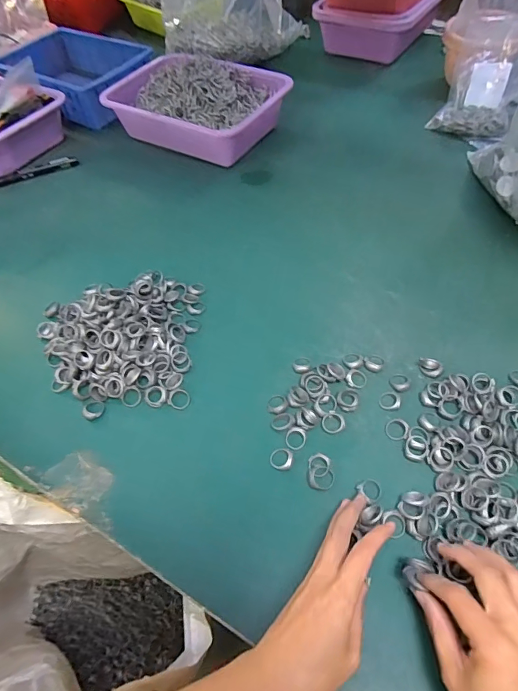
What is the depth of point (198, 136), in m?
0.736
